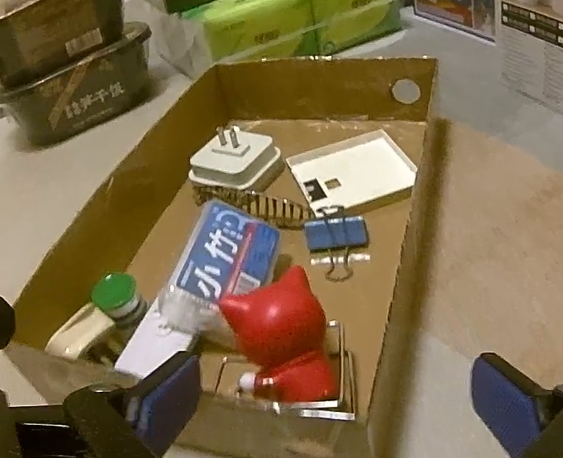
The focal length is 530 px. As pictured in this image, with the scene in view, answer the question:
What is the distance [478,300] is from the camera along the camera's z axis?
305 millimetres

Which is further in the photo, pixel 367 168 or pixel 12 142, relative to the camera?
pixel 12 142

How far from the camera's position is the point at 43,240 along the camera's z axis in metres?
0.444

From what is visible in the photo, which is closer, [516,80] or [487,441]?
[487,441]

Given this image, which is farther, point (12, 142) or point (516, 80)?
point (12, 142)

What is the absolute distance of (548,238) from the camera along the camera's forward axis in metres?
0.330

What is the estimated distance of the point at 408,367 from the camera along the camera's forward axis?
0.921 ft

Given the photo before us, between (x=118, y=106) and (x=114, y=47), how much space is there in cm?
7.3

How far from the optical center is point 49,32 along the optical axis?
52.5 cm

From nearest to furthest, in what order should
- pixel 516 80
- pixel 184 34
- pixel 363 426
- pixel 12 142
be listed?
pixel 363 426, pixel 516 80, pixel 184 34, pixel 12 142

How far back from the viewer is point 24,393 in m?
0.315

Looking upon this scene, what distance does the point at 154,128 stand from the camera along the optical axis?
41.2cm

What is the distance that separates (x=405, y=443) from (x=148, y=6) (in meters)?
0.595

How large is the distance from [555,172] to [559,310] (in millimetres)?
142

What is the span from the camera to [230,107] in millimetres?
514

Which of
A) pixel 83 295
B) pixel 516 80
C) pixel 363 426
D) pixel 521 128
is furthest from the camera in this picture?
pixel 516 80

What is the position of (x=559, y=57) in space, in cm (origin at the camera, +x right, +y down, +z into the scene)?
(24.2, -15.3, 41.2)

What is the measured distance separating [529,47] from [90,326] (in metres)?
0.432

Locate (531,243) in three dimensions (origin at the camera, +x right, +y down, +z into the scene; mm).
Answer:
(165, 9, 330)

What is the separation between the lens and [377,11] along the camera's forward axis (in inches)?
24.12

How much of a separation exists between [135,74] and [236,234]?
0.361 metres

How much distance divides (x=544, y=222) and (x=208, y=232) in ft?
0.744

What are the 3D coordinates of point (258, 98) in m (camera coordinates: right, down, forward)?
(-0.023, -0.123, 0.501)
